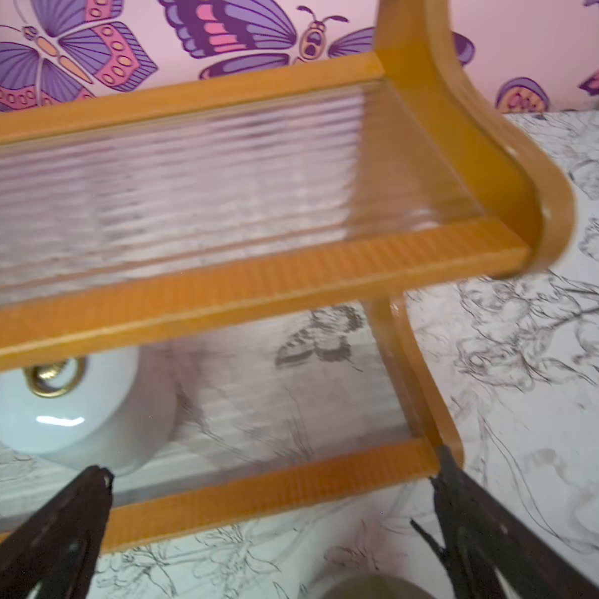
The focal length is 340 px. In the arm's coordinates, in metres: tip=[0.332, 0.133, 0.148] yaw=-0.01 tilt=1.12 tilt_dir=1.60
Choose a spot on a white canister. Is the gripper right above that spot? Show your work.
White canister: at (105, 423)
Spot straight below the gripper: (289, 531)
Offset right in the picture ≈ -0.082 m
Offset up in the picture ≈ 0.033 m
Picture right, in the arm's axes = (cos(yaw), sin(yaw)) = (cos(-0.01), sin(-0.01)) = (1.000, -0.010)
Picture up, in the arm's axes = (-sin(yaw), cos(yaw)) = (0.010, 1.000)
Move = offset right * picture right + offset up * picture up = -0.082 * (1.000, -0.010) + 0.033 * (0.010, 1.000) = (-0.082, 0.034) m
Goal = tip + move = (0.332, 0.133) + (-0.082, 0.034) = (0.250, 0.167) m
Distance to move = sqrt((-0.082)^2 + 0.034^2) = 0.089 m
Lined up (within 0.02 m)? 0.089 >= 0.02, so no
